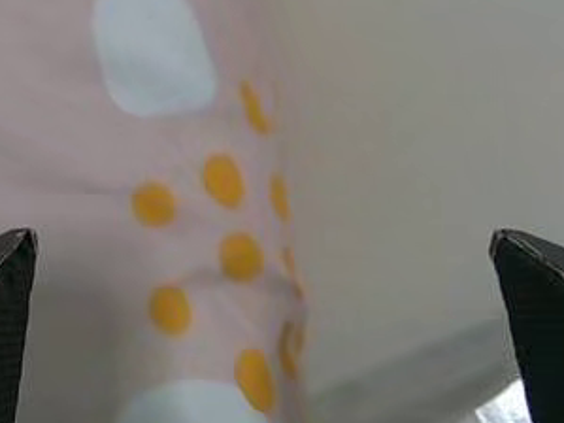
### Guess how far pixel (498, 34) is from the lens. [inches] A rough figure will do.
11 in.

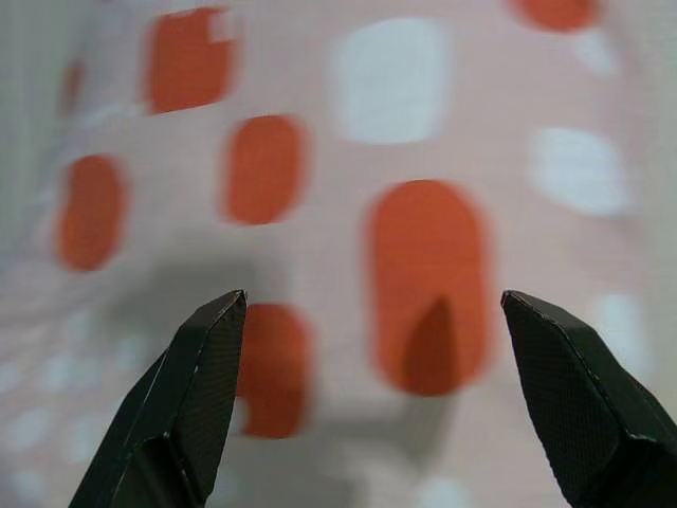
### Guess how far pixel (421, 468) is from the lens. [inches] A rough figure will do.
6 in.

